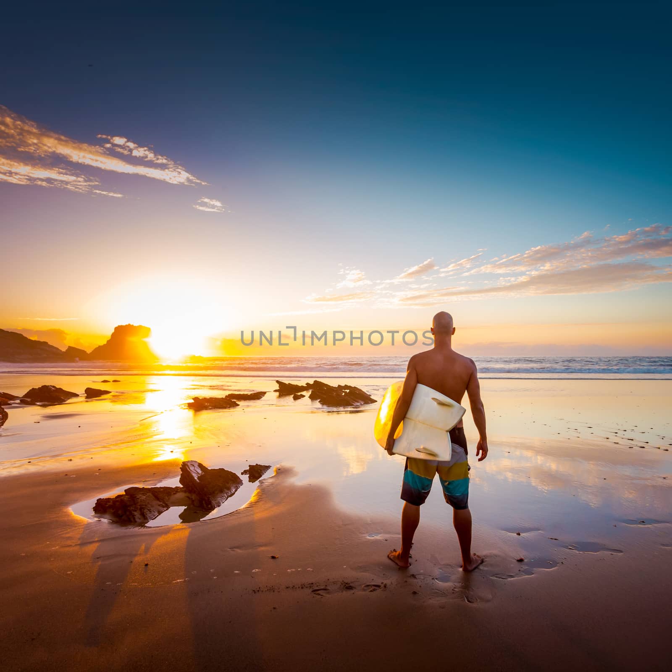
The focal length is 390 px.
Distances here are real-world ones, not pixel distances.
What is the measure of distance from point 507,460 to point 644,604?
14.0 feet

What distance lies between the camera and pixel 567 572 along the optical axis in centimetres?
367

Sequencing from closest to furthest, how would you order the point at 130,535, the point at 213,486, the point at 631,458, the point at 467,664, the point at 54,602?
the point at 467,664
the point at 54,602
the point at 130,535
the point at 213,486
the point at 631,458

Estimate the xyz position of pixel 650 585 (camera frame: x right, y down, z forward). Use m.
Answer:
(2.77, 2.20, 3.45)

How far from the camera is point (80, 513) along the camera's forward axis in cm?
501

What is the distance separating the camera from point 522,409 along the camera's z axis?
13.5m

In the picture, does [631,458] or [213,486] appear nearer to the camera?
[213,486]

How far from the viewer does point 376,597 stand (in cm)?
330

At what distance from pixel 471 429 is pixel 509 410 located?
13.5ft

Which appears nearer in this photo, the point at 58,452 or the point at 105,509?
the point at 105,509

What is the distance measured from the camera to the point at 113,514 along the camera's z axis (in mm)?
4867

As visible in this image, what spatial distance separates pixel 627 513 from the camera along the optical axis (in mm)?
4977

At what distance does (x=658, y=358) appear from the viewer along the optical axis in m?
47.1

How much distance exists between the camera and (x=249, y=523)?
470 cm

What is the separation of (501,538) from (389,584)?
5.33ft

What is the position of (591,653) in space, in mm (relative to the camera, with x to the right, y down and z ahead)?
(1768, 2191, 2699)

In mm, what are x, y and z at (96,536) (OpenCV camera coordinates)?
(-2648, 2221, 4328)

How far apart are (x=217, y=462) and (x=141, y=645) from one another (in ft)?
15.8

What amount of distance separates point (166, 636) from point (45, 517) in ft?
10.3

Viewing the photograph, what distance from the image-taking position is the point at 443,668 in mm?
2572

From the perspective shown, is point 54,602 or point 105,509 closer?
point 54,602

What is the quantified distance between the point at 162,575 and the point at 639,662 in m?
3.72

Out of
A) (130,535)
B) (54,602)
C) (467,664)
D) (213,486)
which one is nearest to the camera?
(467,664)
